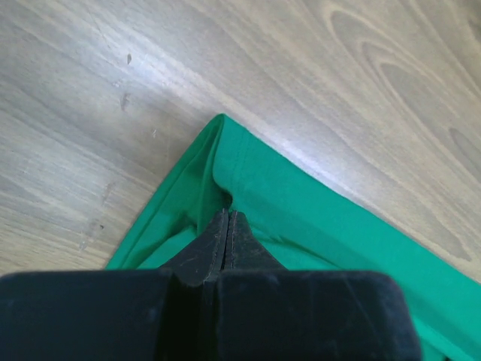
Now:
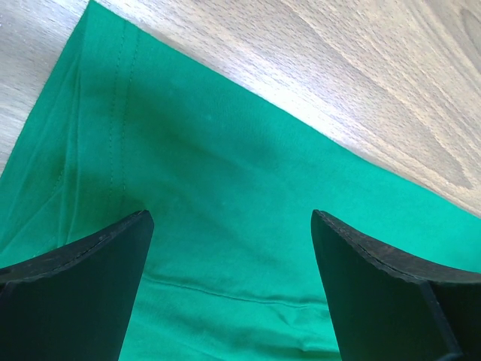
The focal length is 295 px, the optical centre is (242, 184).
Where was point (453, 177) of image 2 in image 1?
[454, 250]
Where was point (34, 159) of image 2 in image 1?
[152, 218]
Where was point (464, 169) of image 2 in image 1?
[462, 244]
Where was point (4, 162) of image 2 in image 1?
[134, 218]
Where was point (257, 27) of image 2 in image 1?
[306, 139]
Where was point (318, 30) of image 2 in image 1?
[347, 141]
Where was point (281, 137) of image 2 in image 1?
[317, 211]
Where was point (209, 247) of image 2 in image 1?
hidden
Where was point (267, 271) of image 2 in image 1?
hidden
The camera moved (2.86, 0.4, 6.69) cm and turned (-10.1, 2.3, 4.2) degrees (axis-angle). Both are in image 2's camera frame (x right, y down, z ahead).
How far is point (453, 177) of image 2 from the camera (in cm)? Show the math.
Same point in image 1: (454, 250)
Lens distortion: small
With the camera's turn undone = (454, 250) rotated by (10.1, -2.3, -4.2) degrees = (435, 181)
Disparity in x = 435 − 453 = -18 px
Pixels from centre = 435 − 242 = 193 px
Depth = (focal length × move right − pixels from centre × move ahead) / disparity = (295 × 2.86 − 193 × 6.69) / (-18) = (843.7 − 1291.17) / (-18) = -447.47 / (-18) = 24.9 cm
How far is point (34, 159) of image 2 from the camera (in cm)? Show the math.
Same point in image 1: (152, 218)
Lens distortion: small
With the camera's turn undone = (152, 218) rotated by (10.1, -2.3, -4.2) degrees = (140, 173)
Disparity in x = 140 − 34 = 106 px
Pixels from centre = 140 − 242 = -102 px
Depth = (focal length × move right − pixels from centre × move ahead) / disparity = (295 × 2.86 − (-102) × 6.69) / 106 = (843.7 − (-682.38)) / 106 = 1526.08 / 106 = 14.4 cm
